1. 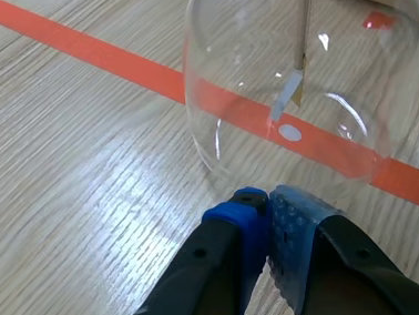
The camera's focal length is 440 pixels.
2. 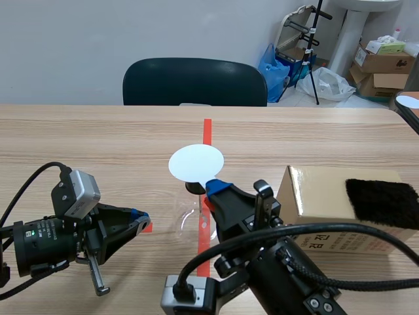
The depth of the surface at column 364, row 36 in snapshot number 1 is 26.2 cm.
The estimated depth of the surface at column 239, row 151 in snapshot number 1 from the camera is 20.9 cm.
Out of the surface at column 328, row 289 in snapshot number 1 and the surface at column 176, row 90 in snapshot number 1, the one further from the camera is the surface at column 176, row 90 in snapshot number 1.
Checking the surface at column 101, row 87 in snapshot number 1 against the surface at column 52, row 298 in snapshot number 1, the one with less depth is the surface at column 52, row 298 in snapshot number 1.
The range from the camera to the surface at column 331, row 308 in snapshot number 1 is 10.6 cm.
